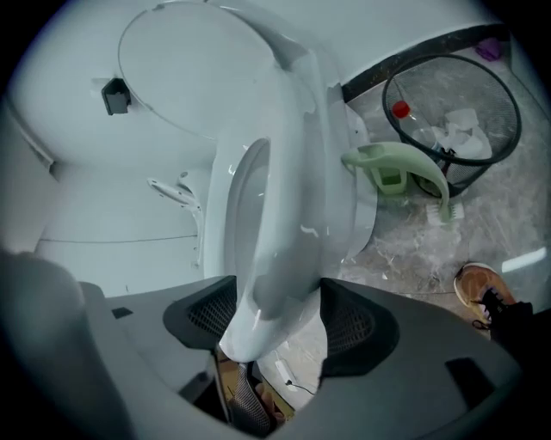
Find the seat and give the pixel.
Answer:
(285,223)

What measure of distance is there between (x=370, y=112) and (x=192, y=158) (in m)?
1.108

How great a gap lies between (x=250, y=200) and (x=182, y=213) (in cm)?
139.6

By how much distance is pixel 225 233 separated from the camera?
0.290 metres

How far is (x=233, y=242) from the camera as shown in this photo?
0.291 metres

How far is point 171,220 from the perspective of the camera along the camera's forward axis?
4.068 feet

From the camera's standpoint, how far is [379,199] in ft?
1.181

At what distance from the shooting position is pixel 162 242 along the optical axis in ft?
3.750

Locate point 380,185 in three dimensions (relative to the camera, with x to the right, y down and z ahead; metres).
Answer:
(0.308, -0.088, 0.315)

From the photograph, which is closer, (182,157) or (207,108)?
(207,108)

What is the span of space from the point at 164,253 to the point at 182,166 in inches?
37.81

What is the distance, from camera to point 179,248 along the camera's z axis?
1.245m

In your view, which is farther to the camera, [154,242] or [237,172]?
[154,242]

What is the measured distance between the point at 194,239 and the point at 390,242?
166.5cm

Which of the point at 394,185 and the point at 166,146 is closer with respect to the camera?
the point at 394,185

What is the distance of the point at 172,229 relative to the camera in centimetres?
123.2

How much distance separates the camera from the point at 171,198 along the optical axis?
0.862 meters

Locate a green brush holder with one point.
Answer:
(397, 167)

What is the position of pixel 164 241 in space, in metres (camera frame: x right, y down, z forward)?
(-1.197, 0.282, 1.164)
